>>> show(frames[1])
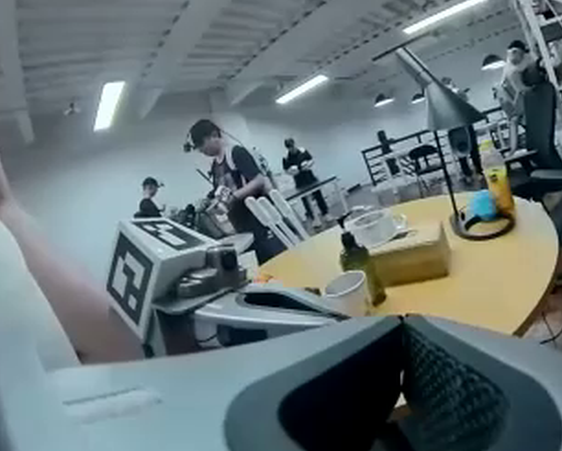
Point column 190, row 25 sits 269 centimetres from the camera.
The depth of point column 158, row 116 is 487 centimetres.
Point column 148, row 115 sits 478 centimetres from the camera.
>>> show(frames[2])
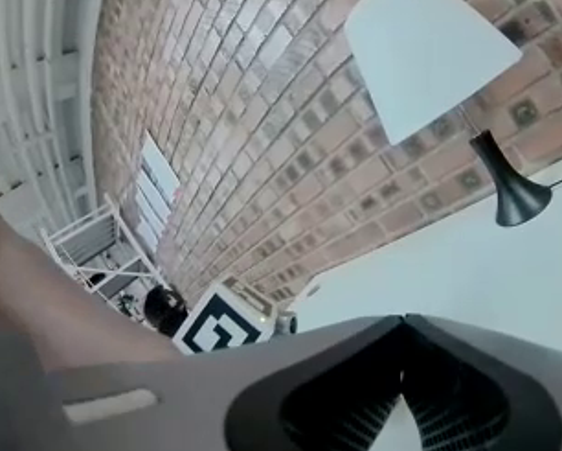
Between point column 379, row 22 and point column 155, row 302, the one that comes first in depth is point column 379, row 22.
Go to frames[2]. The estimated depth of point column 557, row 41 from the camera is 21 centimetres.
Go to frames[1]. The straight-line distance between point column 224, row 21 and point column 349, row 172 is 311 centimetres.
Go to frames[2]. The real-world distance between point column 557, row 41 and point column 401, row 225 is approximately 50 centimetres.
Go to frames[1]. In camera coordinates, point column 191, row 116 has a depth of 513 centimetres.
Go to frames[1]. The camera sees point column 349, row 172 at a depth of 487 centimetres.
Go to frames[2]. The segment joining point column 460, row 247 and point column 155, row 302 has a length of 150 centimetres.
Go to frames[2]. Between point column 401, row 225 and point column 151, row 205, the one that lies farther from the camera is point column 151, row 205.
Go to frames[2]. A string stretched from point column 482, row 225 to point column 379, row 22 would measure 35 centimetres.
